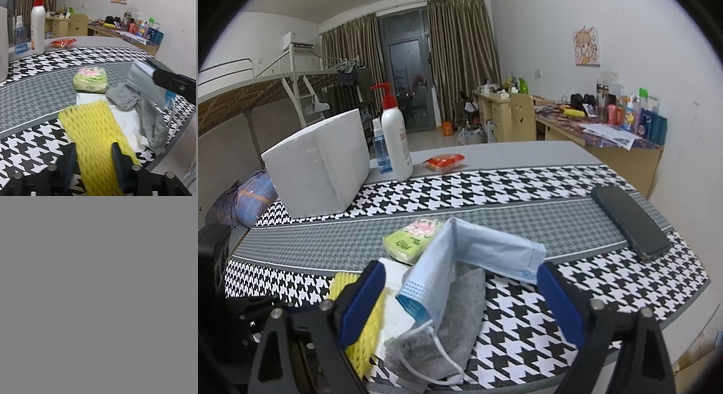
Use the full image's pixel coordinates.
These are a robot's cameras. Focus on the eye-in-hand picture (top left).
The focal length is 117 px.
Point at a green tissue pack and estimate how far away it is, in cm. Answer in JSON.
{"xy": [91, 80], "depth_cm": 19.0}
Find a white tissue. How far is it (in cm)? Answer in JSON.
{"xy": [127, 120], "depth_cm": 16.3}
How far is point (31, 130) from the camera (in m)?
0.133
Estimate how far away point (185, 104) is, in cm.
24.1
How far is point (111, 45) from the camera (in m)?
0.416
